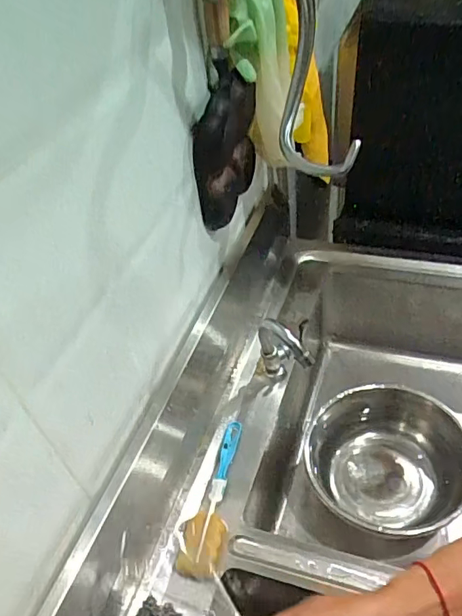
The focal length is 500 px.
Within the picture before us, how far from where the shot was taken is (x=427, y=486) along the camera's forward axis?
801 mm

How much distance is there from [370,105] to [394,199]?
0.199 m

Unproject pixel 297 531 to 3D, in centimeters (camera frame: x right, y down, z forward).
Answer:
(10.8, 36.4, 77.7)

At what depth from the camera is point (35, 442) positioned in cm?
42.9

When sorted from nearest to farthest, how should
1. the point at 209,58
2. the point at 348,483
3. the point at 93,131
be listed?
the point at 93,131 < the point at 209,58 < the point at 348,483

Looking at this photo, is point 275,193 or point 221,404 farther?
point 275,193

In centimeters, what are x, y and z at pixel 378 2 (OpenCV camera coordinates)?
(23.4, -47.7, 83.0)

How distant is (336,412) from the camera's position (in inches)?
33.44

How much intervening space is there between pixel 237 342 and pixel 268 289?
140 mm

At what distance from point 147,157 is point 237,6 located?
20.6 centimetres

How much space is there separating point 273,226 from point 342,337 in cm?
28.7

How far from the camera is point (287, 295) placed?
2.909 ft

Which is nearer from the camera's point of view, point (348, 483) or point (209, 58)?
point (209, 58)

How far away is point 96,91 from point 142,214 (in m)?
0.132

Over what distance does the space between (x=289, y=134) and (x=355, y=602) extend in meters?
0.488

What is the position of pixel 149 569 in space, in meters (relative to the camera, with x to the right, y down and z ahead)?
(-0.093, 0.298, 0.547)

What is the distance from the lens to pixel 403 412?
856 millimetres

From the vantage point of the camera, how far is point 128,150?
55.0 cm

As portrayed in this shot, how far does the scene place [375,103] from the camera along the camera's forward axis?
33.97 inches

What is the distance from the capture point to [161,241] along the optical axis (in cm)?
61.9

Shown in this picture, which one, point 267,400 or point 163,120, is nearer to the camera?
point 163,120

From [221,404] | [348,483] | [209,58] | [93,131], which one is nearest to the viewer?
[93,131]

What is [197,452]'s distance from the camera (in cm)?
65.6
